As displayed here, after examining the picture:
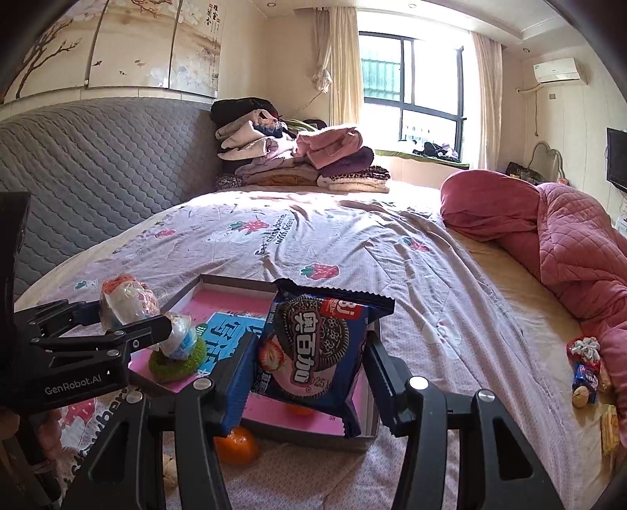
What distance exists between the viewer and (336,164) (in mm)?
1125

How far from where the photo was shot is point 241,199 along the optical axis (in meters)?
0.90

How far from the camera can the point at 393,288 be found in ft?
1.38

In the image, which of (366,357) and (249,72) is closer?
(366,357)

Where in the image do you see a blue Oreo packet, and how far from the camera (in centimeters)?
(314, 353), 10.4 centimeters

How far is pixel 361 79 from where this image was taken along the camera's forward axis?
6.261 feet

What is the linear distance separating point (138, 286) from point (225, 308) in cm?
21.6

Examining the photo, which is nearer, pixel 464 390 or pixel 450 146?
pixel 464 390

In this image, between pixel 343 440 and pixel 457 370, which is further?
pixel 457 370

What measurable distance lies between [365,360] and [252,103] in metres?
1.57

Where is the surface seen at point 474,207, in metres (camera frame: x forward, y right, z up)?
(0.630, 0.532, 0.218)

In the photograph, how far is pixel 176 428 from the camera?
0.172 feet

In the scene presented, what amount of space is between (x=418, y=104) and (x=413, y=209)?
116.94 inches

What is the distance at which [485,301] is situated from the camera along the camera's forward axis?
342 millimetres

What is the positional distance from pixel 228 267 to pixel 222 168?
1.12 metres

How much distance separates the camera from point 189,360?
0.24m

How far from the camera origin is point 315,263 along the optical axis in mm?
495

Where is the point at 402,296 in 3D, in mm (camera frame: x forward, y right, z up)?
(399, 159, -39)
